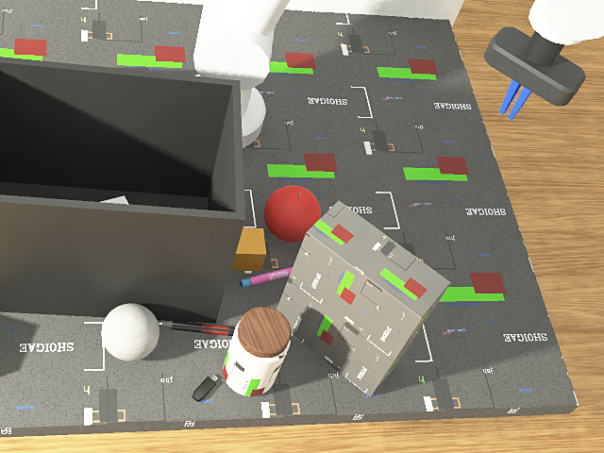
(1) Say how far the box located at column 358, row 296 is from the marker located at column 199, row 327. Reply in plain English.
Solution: Somewhere around 8 in.
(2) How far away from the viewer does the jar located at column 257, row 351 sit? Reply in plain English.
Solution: Maybe 39 in.
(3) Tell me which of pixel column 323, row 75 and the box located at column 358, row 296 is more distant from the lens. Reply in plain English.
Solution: Pixel column 323, row 75.
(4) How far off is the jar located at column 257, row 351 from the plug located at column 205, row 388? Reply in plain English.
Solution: I'd say 4 in.
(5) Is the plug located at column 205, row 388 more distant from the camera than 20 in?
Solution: Yes
